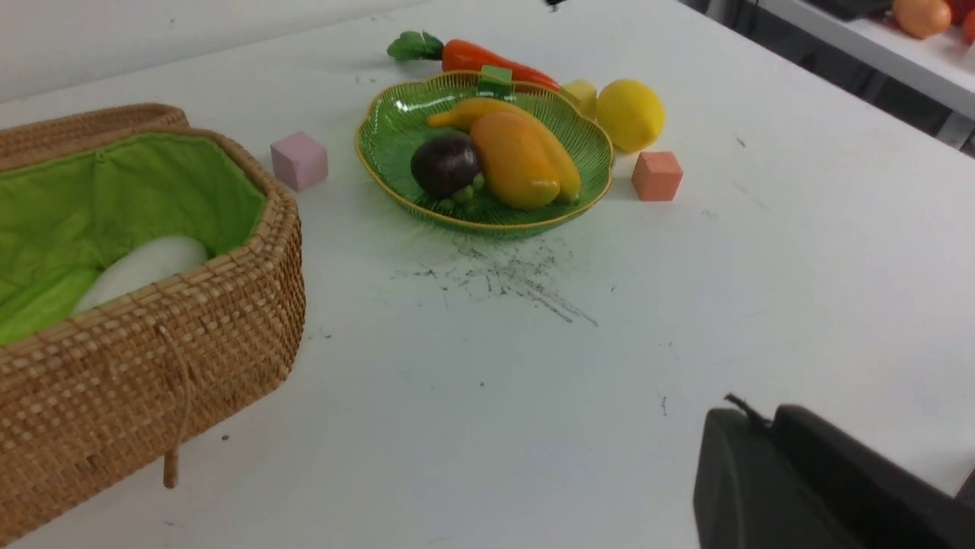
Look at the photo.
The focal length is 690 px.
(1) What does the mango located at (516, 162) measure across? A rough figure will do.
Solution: 6 cm
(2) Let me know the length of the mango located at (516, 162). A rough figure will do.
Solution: 10 cm
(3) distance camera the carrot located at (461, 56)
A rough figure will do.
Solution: 78 cm
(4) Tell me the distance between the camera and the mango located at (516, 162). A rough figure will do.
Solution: 61 cm
